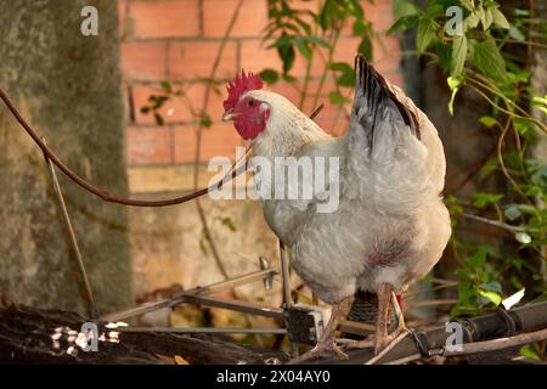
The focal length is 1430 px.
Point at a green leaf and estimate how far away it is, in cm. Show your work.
Location: (488, 58)
Endpoints: (474, 40), (503, 79)
Apparent size = √((503 − 474)² + (79 − 40)²) = 49 px
Physical size ≈ 6.8 cm
Distance = focal length × physical size / apparent size = 1430 × 6.8 / 49 = 198.4 cm
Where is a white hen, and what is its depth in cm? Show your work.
Location: (368, 193)
Endpoints: (356, 57), (393, 337)
Apparent size = √((393 − 356)² + (337 − 57)²) = 282 px
Physical size ≈ 34.9 cm
Distance = focal length × physical size / apparent size = 1430 × 34.9 / 282 = 177.0 cm
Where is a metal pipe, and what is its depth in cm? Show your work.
Location: (72, 237)
Endpoints: (41, 139), (96, 317)
Apparent size = √((96 − 41)² + (317 − 139)²) = 186 px
Physical size ≈ 26.3 cm
Distance = focal length × physical size / apparent size = 1430 × 26.3 / 186 = 202.2 cm
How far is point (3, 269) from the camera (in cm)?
234.1
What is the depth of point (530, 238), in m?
2.283
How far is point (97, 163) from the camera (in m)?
2.505
